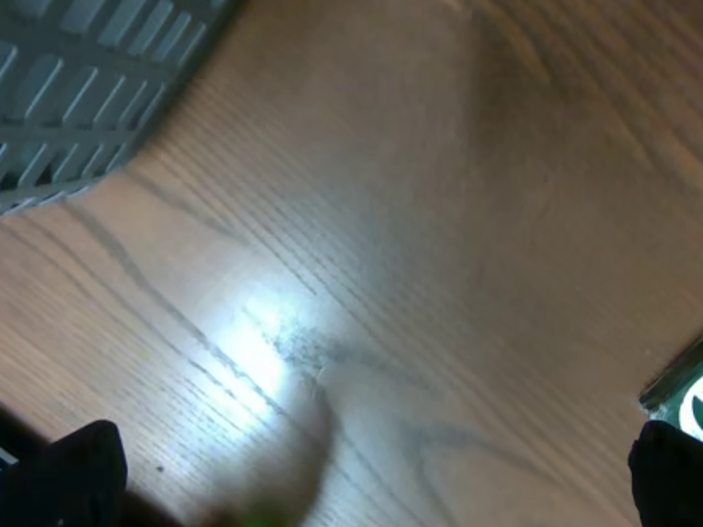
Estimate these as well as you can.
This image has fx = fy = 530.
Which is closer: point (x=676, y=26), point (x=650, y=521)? Point (x=650, y=521).
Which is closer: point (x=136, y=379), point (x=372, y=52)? Point (x=372, y=52).
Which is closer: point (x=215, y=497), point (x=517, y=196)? Point (x=517, y=196).
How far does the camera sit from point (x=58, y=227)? 340 millimeters.
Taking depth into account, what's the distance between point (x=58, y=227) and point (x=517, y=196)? 286 millimeters.
